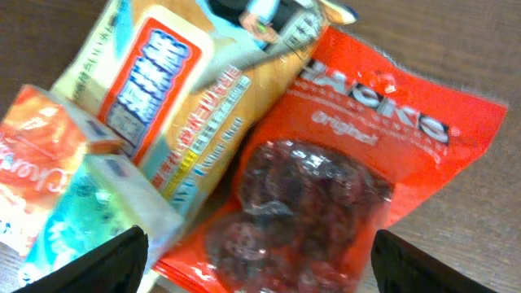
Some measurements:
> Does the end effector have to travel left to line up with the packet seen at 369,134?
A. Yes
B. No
B
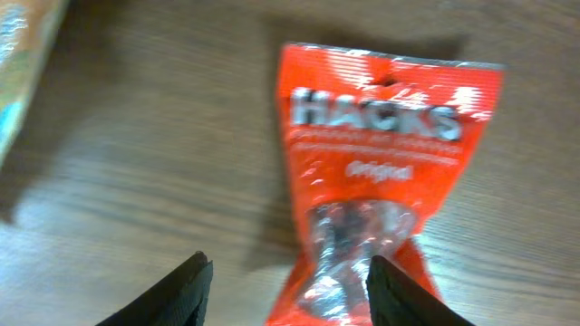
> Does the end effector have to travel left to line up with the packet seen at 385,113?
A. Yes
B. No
B
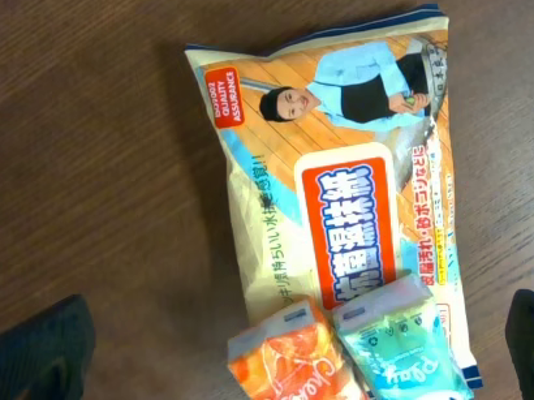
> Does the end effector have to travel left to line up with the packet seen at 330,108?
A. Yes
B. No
B
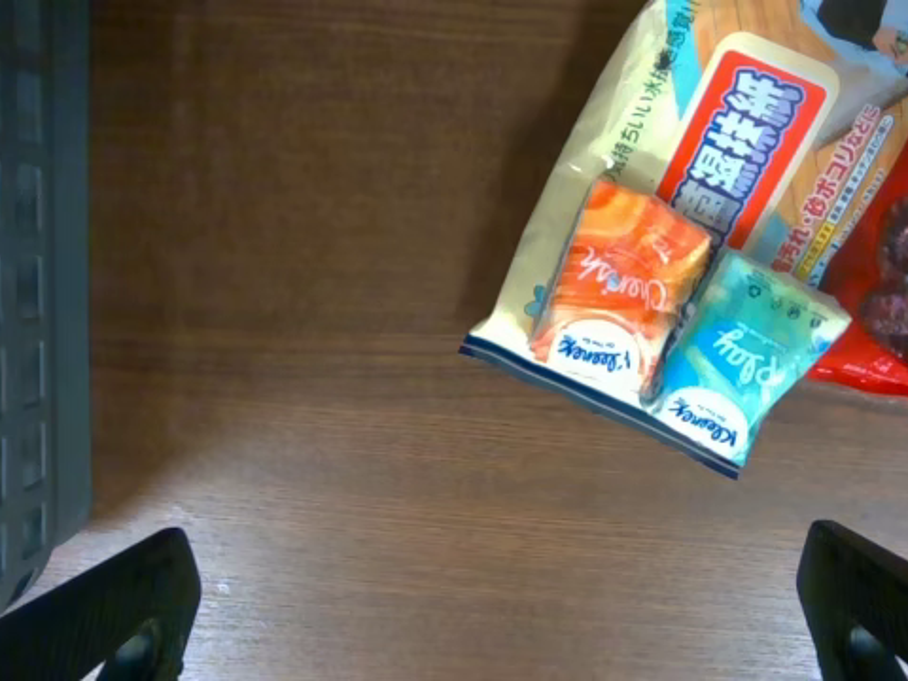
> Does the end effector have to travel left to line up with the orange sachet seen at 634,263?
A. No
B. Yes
A
